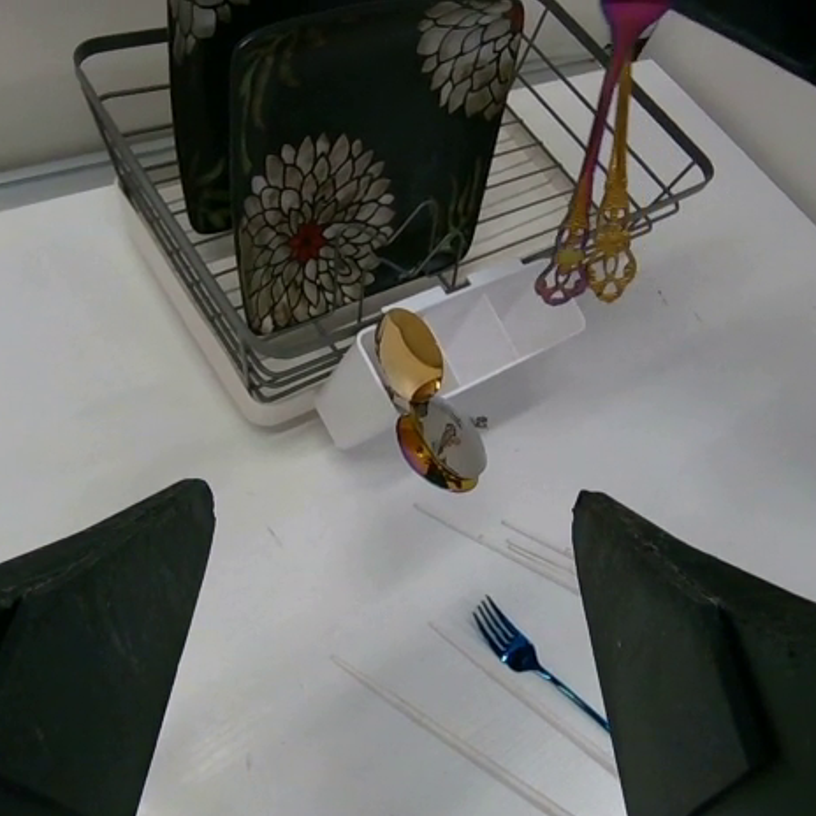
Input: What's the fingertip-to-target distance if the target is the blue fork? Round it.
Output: roughly 0.34m
